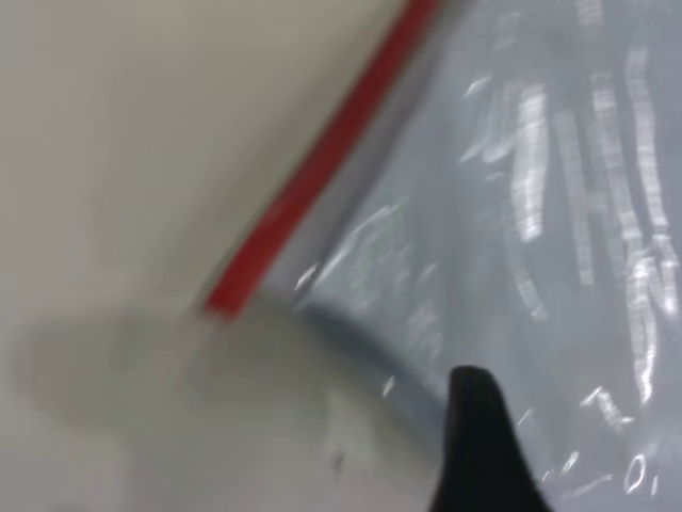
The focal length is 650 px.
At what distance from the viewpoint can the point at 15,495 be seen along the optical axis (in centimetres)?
18.6

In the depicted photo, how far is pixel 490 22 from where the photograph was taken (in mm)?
255

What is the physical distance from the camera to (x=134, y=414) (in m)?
0.20

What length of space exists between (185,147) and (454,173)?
96 millimetres

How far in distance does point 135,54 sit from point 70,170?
46 millimetres

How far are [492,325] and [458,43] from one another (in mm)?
108

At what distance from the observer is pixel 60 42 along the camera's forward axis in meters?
0.21

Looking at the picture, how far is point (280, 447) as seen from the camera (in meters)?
0.20

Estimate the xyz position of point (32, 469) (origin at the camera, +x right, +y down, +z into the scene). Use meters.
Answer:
(-0.090, 0.059, 0.188)

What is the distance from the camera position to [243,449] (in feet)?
0.65

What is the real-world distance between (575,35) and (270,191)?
143 millimetres

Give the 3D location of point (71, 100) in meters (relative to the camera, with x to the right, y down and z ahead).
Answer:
(-0.087, -0.051, 0.207)

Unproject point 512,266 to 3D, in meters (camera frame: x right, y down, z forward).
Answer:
(0.060, 0.001, 0.239)

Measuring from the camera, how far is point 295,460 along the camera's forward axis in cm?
20.3

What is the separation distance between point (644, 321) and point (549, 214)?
5.5cm

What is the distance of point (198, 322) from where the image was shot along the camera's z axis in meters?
0.21

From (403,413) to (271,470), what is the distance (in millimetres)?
47

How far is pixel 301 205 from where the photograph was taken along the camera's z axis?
22.0 centimetres
